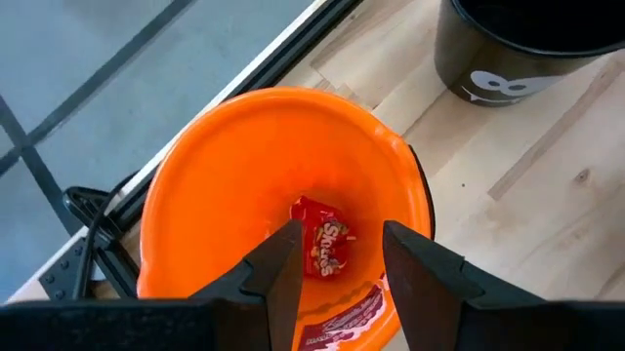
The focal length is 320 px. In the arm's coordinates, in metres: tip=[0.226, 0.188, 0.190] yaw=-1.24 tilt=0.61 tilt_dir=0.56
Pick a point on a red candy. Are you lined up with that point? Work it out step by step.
Red candy: at (326, 230)
Where the gripper would land if lowered vertically: (359, 247)
Gap right in the picture: about -0.029 m
Gap up in the picture: about 0.015 m
Picture right, in the arm's axes = (cos(yaw), sin(yaw)) = (cos(-1.24), sin(-1.24)) = (0.325, -0.946)
Picture up, in the arm's axes = (-sin(yaw), cos(yaw)) = (0.946, 0.325)
Move = gap right * picture right + gap up * picture up = -0.029 * (0.325, -0.946) + 0.015 * (0.946, 0.325) = (0.005, 0.032) m
Target = tip + move = (0.226, 0.188) + (0.005, 0.032) = (0.231, 0.220) m
Distance to move = sqrt(0.005^2 + 0.032^2) = 0.032 m
Lined up (within 0.02 m)? 0.032 >= 0.02, so no
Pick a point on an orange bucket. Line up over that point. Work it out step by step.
Orange bucket: at (287, 142)
Where the gripper would land if lowered vertically: (359, 247)
Gap right in the picture: about -0.050 m
Gap up in the picture: about 0.076 m
Picture right, in the arm's axes = (cos(yaw), sin(yaw)) = (cos(-1.24), sin(-1.24)) = (0.325, -0.946)
Picture up, in the arm's axes = (-sin(yaw), cos(yaw)) = (0.946, 0.325)
Move = gap right * picture right + gap up * picture up = -0.050 * (0.325, -0.946) + 0.076 * (0.946, 0.325) = (0.056, 0.072) m
Target = tip + move = (0.226, 0.188) + (0.056, 0.072) = (0.282, 0.260) m
Distance to move = sqrt(0.056^2 + 0.072^2) = 0.091 m
Lined up to begin with (within 0.02 m)? 0.091 >= 0.02, so no
